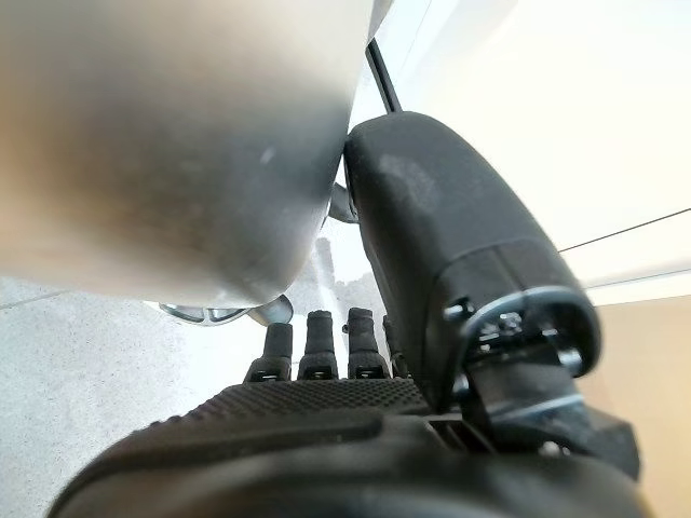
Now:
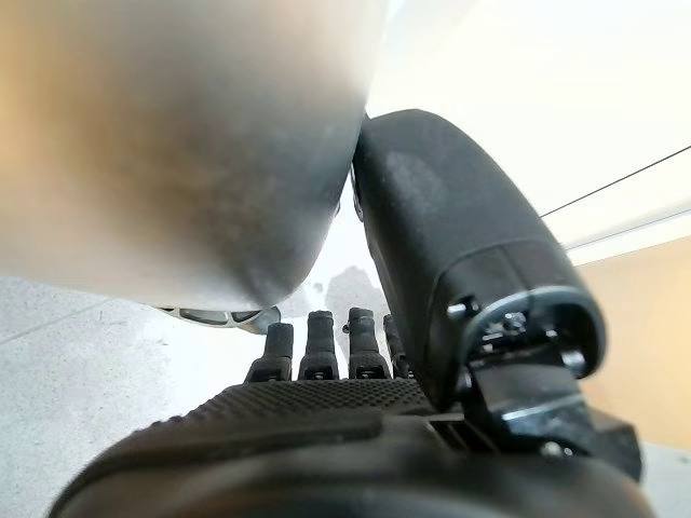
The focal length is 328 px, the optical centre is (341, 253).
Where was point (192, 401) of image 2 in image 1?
[197, 383]
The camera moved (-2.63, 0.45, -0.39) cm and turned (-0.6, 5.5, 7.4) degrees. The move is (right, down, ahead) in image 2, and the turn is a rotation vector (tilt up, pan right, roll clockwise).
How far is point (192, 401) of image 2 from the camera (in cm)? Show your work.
Match in image 1: (197, 383)
Lens distortion: small
With the camera's turn undone = (197, 383) rotated by (0.6, -5.5, -7.4) degrees = (177, 405)
Disparity in x = 177 − 192 = -15 px
Pixels from centre = 177 − 341 = -164 px
Depth = (focal length × move right − pixels from centre × move ahead) ÷ disparity = (328 × (-2.63) − (-164) × (-0.39)) ÷ (-15) = (-862.64 − 63.96) ÷ (-15) = -926.6 ÷ (-15) = 61.8 cm
